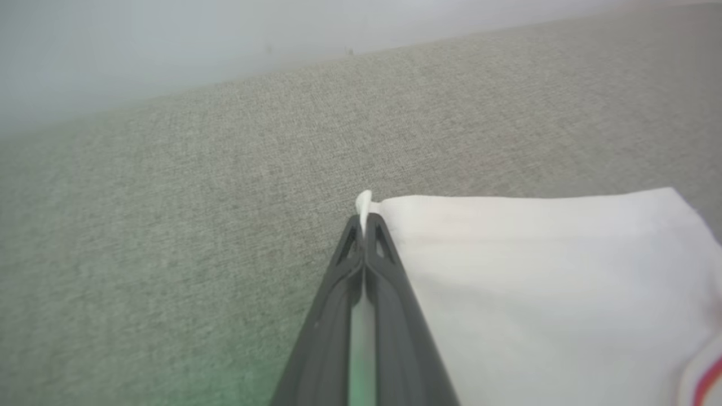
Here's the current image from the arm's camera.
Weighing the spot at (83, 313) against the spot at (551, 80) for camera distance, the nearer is the spot at (83, 313).
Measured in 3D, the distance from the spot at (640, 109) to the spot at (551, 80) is 1.8 inches.
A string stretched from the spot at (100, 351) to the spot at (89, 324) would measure 0.3 inches.
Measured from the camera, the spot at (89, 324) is 2.8 inches away.
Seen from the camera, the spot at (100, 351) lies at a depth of 2.7 inches.
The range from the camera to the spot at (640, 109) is 5.0 inches.
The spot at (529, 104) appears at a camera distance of 4.8 inches.
